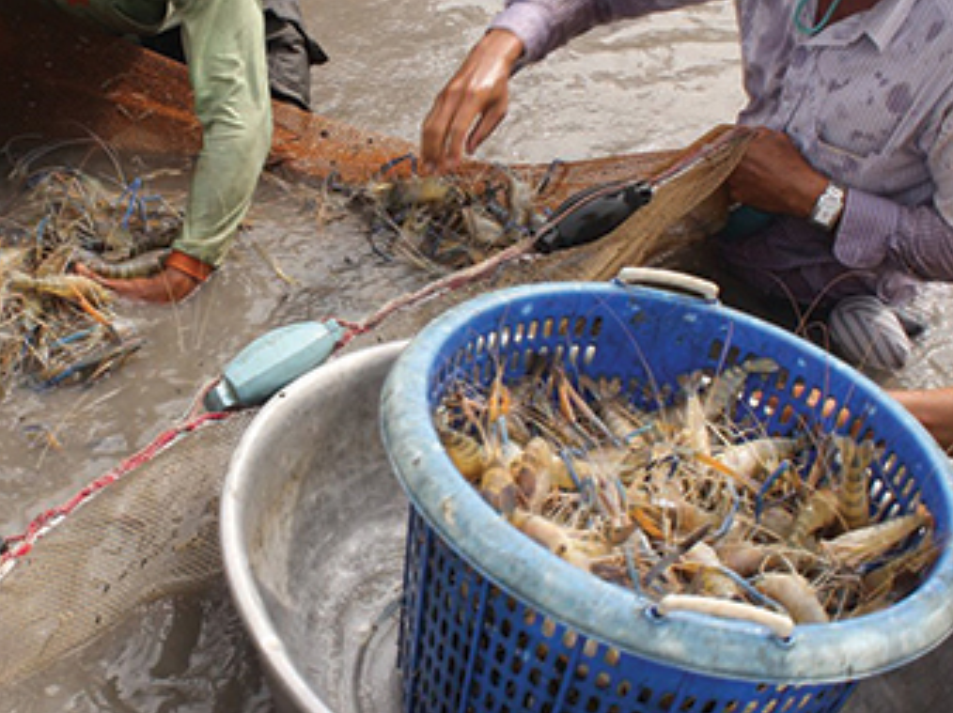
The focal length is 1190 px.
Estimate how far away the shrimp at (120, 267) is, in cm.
378.1
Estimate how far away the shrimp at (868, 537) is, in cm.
198.8
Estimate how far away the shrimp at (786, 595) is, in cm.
188.8
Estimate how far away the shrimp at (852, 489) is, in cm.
209.8
